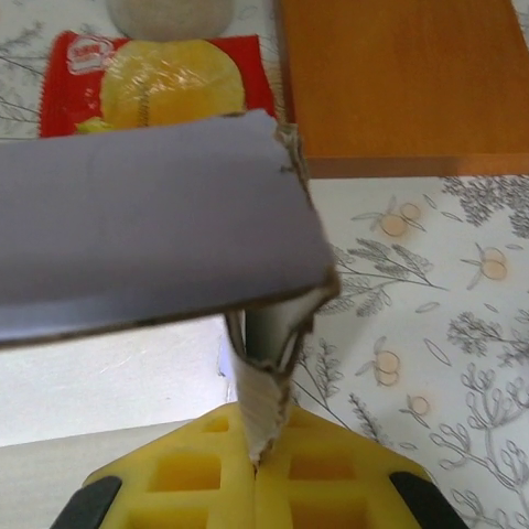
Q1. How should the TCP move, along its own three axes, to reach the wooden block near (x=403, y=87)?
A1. 70 millimeters right, 62 millimeters up, 139 millimeters forward

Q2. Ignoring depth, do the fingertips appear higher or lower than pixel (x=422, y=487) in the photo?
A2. higher

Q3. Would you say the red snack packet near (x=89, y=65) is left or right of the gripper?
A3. left

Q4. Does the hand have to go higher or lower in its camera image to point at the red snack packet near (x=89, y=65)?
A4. up

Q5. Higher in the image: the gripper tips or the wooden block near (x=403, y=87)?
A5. the wooden block near (x=403, y=87)

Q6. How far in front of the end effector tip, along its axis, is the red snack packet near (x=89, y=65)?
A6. ~133 millimeters

